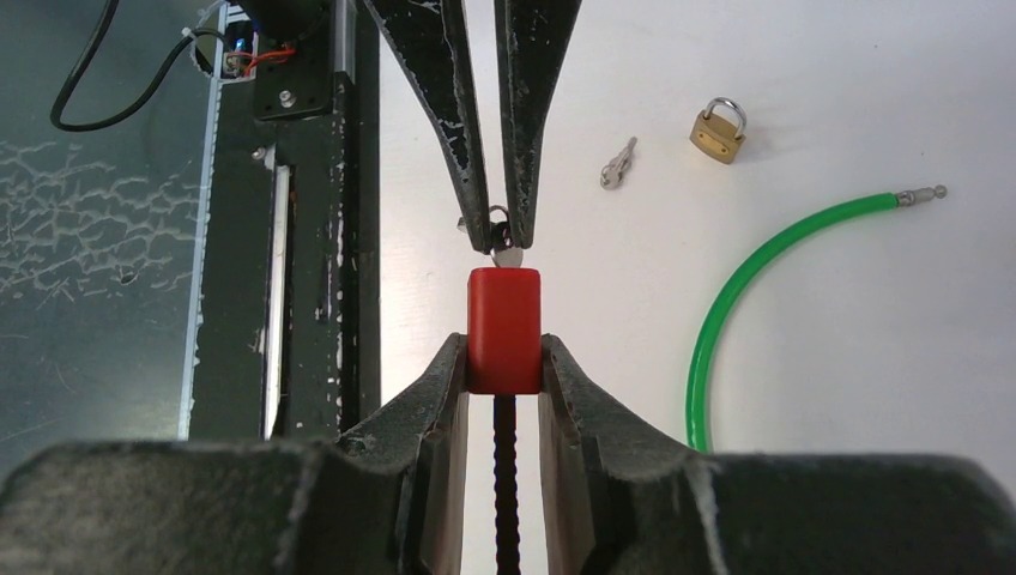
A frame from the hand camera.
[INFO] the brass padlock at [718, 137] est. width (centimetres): 3.5
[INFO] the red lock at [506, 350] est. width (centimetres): 1.7
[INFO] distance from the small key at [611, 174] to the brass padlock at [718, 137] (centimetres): 7.9
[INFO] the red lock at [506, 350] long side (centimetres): 3.0
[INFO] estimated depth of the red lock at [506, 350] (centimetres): 12.1
